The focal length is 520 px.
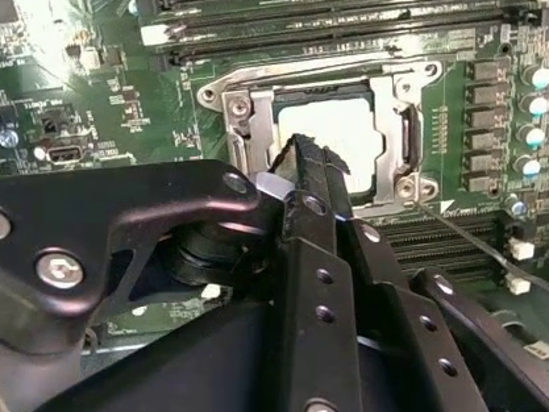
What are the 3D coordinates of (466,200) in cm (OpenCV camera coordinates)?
(9.1, -0.3, 24.8)

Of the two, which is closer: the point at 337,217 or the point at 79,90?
the point at 337,217

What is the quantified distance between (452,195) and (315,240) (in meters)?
0.158

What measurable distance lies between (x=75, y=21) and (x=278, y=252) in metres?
0.153

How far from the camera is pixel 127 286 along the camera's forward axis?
0.313 ft

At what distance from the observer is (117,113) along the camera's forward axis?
0.722 feet

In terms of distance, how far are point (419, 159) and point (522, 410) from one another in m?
0.148

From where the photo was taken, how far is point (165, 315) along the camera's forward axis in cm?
26.7

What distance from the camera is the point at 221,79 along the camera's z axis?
215 mm

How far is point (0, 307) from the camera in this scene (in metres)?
0.065

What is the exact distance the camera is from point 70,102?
0.217 meters

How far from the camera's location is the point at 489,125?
226 millimetres

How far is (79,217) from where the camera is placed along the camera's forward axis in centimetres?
8.0

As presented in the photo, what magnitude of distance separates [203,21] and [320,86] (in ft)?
0.177

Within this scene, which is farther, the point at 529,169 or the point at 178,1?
the point at 529,169

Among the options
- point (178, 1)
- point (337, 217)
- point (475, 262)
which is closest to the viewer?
point (337, 217)

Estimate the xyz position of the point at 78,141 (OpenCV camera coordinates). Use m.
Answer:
(-0.084, -0.028, 0.222)

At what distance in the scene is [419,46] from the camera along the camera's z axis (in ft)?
0.703

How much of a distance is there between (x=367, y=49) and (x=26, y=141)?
150mm

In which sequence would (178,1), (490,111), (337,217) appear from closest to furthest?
(337,217), (178,1), (490,111)

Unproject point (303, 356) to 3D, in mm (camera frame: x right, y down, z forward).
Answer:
(4, 20, 72)

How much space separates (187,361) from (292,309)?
0.018m
